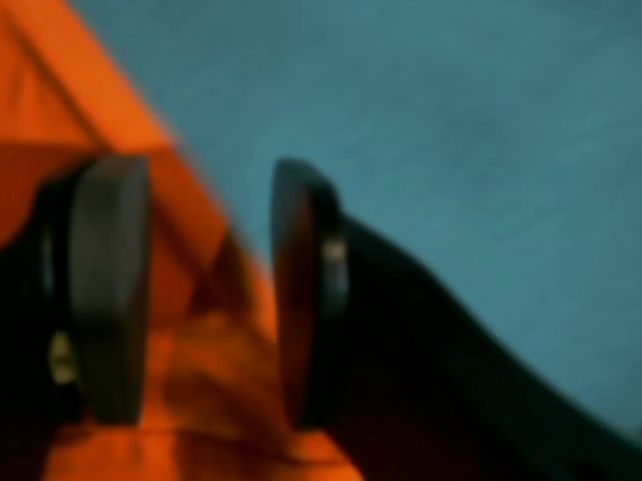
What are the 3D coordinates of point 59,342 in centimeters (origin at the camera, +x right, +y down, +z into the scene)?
(-3.7, 1.5, 8.5)

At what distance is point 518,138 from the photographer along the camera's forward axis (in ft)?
0.517

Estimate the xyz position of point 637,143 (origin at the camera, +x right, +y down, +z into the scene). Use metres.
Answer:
(0.072, -0.023, 0.162)

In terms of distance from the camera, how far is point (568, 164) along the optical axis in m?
0.160

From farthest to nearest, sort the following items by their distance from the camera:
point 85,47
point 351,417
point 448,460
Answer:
point 85,47, point 351,417, point 448,460

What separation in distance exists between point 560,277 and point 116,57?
0.117 metres

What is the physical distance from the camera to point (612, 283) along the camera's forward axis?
164 mm

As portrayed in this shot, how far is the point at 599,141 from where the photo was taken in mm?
161

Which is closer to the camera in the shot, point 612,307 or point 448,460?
point 448,460

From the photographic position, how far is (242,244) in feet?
0.473

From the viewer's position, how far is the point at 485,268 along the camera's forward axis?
15.9 cm

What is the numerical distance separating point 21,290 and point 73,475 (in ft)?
0.275

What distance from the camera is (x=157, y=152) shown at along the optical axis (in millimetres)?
140

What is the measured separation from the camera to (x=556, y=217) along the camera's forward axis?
0.527ft

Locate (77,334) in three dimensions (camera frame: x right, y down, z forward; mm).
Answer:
(-34, 13, 83)

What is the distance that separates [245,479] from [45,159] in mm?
88

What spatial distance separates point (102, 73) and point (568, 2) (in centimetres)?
10.9

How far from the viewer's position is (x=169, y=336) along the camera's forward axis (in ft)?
0.436

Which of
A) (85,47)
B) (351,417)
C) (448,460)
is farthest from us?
(85,47)

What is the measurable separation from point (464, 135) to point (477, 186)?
0.012 m

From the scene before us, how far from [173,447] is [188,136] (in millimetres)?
74

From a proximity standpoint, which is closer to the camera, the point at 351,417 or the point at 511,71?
the point at 351,417

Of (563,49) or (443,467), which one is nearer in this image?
(443,467)
